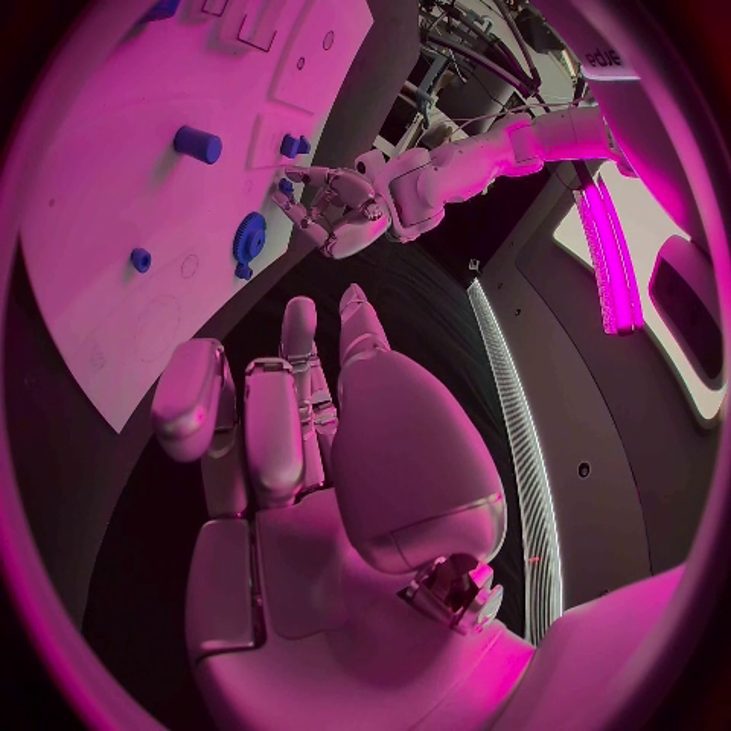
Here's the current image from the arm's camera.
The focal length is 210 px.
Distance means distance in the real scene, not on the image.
Input: How far from the point at (506, 354) is the point at (463, 320)?
Output: 58 cm
Input: between the point at (186, 255) and the point at (416, 309) which is further from camera
Output: the point at (416, 309)
Input: Need depth of the point at (506, 354) from the camera.
Output: 189 cm
Input: How far is the point at (253, 241) from the point at (416, 309)?
Output: 153 cm
Input: From where this photo was taken, how far away is the point at (442, 309)?
Output: 195 cm
Input: What is the distance between the camera and the point at (253, 241)?
Output: 24 cm
Input: What depth does the camera see the point at (463, 320) at?
Output: 220 cm
